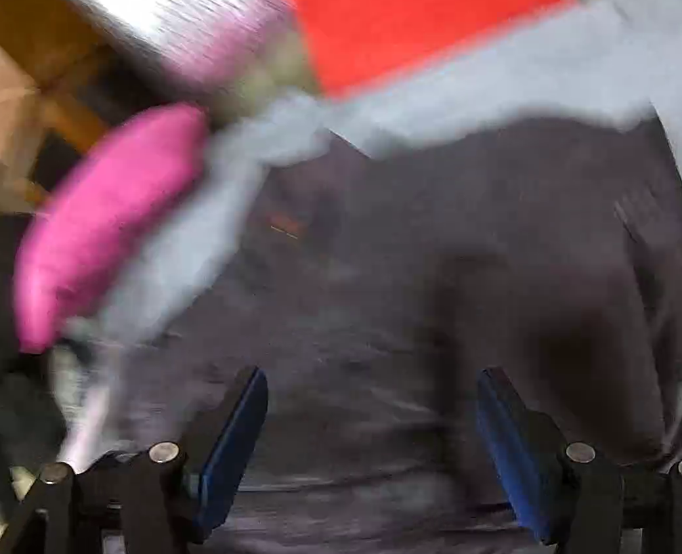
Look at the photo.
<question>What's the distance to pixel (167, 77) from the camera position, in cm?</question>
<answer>82 centimetres</answer>
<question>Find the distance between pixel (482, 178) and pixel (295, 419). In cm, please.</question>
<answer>19 centimetres</answer>
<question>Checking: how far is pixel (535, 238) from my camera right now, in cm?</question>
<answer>18 centimetres</answer>
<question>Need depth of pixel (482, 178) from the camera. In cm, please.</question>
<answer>24 centimetres</answer>
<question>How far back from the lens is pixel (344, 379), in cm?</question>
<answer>22 centimetres</answer>
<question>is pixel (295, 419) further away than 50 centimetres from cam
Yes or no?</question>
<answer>no</answer>
